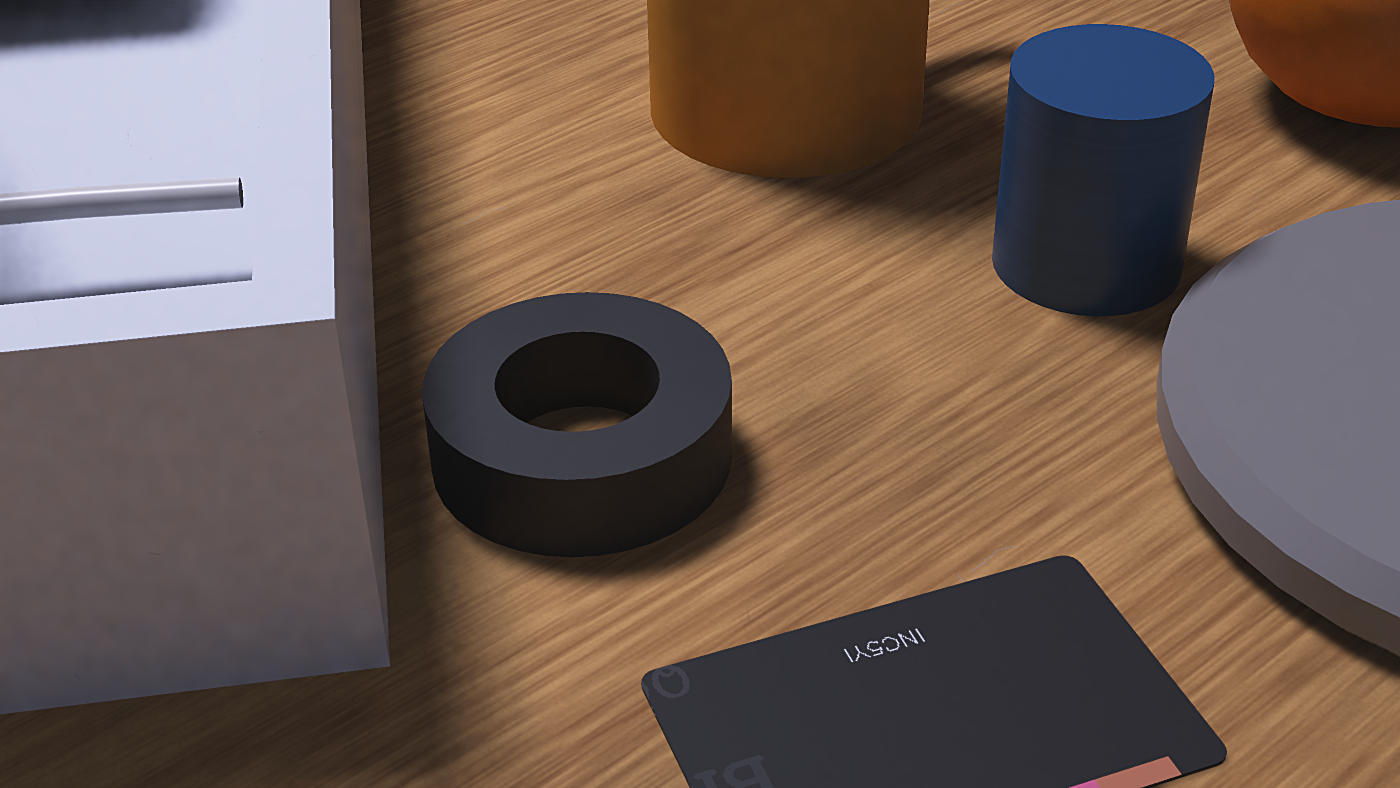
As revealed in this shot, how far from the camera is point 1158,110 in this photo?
391 millimetres

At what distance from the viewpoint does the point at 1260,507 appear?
13.52 inches

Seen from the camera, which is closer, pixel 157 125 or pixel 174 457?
pixel 174 457

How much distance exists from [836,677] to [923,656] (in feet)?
0.053

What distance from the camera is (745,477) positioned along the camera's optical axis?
0.376 meters

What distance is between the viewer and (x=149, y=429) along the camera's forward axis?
0.298 m

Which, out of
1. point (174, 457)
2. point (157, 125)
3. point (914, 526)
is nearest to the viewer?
point (174, 457)

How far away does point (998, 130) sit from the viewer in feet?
1.581

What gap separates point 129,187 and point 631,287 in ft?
0.365

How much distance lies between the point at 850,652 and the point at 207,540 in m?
0.112

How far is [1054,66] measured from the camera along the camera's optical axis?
0.406 metres

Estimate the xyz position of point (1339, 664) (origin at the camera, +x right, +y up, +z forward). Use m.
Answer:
(0.112, -0.047, 0.334)

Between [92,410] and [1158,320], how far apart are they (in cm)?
22.9

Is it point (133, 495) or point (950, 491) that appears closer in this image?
point (133, 495)

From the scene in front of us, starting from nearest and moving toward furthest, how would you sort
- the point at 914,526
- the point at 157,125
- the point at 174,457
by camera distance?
the point at 174,457 → the point at 914,526 → the point at 157,125

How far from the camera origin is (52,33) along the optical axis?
52.4 centimetres

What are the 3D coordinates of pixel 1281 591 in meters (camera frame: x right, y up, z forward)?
(0.106, -0.036, 0.348)

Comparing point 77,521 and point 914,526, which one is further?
point 914,526

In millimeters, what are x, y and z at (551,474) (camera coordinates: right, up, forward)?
(-27, -15, 348)

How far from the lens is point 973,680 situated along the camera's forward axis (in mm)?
331

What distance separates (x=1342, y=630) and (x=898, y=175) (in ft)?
0.559

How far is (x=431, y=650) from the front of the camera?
0.339 metres
